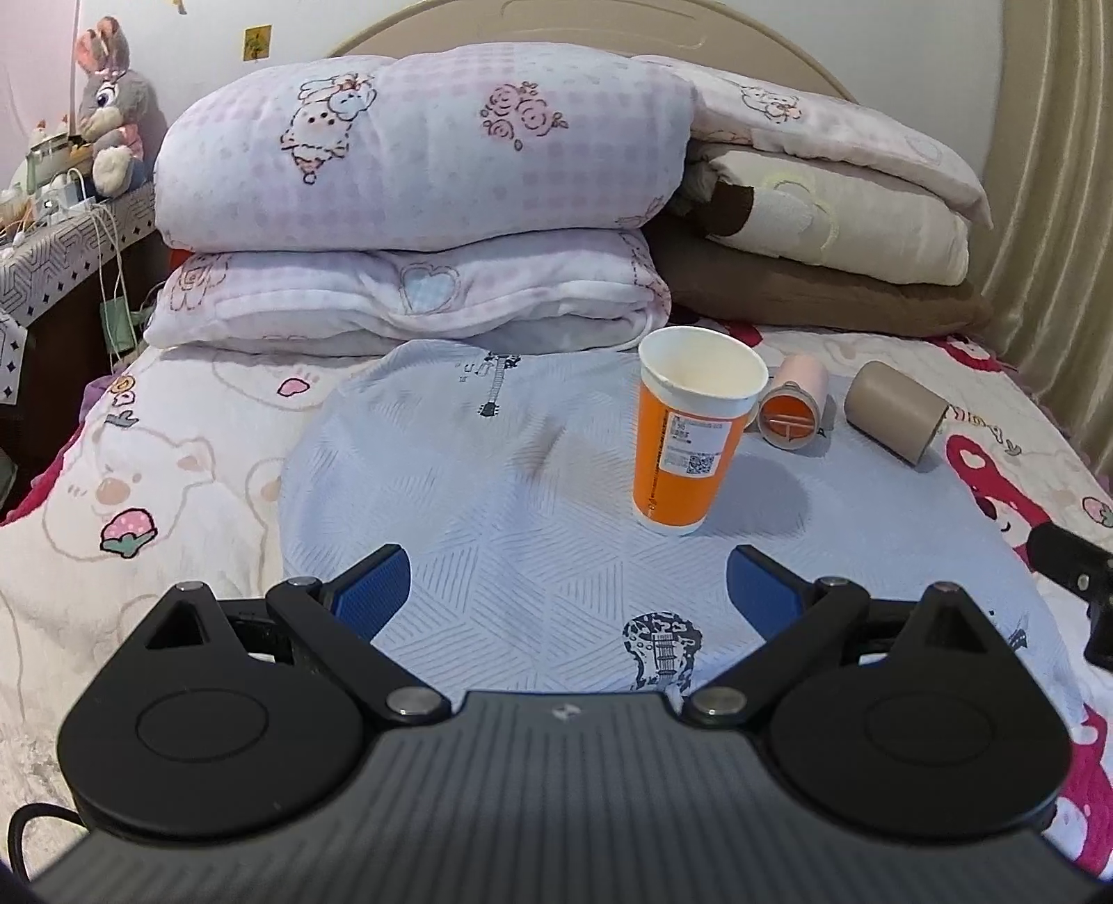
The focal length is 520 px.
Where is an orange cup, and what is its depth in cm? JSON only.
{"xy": [678, 447], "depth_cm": 31.8}
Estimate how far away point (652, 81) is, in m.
0.453
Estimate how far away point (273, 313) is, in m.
0.496
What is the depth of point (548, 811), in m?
0.043
